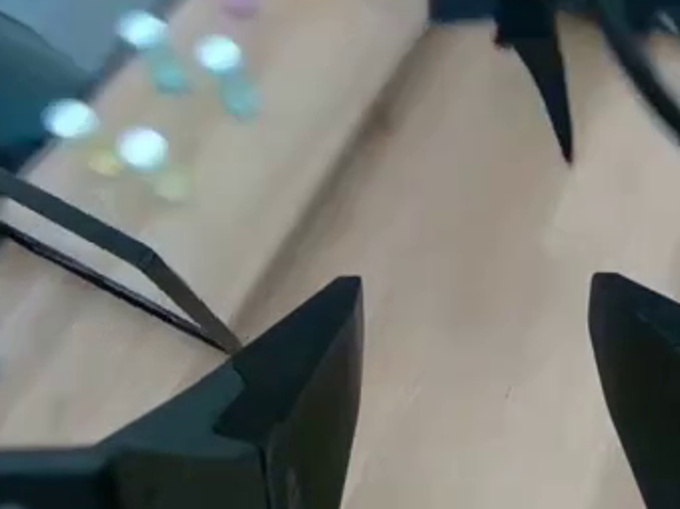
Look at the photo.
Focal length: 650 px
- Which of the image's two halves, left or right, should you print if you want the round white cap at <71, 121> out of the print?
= right
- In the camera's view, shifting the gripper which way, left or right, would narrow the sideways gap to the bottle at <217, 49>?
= left
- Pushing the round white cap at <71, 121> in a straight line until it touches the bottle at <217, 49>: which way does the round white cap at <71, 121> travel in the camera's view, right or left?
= right
